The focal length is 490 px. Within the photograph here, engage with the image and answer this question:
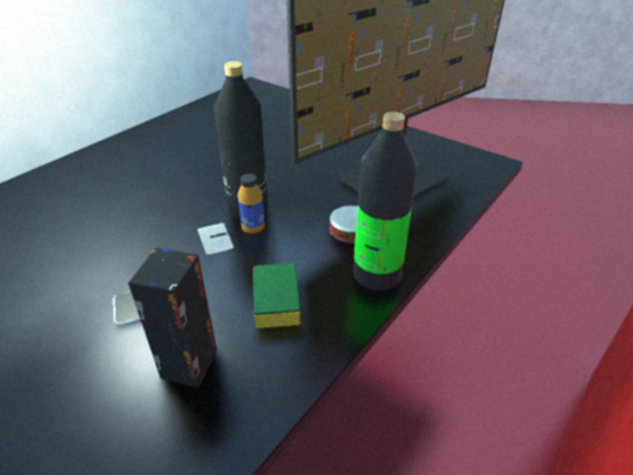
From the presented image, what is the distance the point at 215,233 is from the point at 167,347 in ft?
1.184

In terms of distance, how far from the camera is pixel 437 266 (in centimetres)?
94.3

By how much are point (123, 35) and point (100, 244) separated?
1.961 feet

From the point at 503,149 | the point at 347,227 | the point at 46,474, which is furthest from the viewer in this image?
the point at 503,149

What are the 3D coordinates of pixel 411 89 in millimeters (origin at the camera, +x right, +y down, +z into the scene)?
(199, -312, 1025)

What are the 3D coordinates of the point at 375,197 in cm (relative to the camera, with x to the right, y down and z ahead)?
(9.0, -6.1, 75.2)

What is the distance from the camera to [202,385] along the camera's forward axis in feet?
2.352

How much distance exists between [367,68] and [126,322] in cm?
62.0

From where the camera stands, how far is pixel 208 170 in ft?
3.895

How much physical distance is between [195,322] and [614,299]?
157.2 centimetres

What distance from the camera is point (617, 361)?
3.400ft

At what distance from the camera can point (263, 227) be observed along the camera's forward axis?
1.007 metres

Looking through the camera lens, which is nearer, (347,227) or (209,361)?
(209,361)

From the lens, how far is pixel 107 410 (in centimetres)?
68.5

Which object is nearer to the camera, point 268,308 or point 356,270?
point 268,308

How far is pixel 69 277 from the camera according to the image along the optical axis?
0.895 metres

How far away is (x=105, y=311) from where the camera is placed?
830 millimetres
